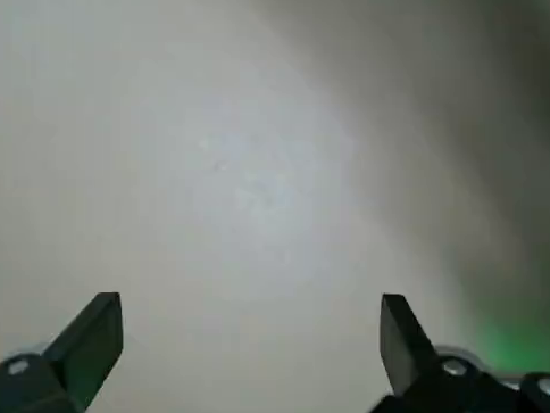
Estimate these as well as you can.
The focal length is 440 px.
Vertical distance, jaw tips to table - 0.381 m
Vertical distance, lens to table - 0.516 m
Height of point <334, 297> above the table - 0.000 m
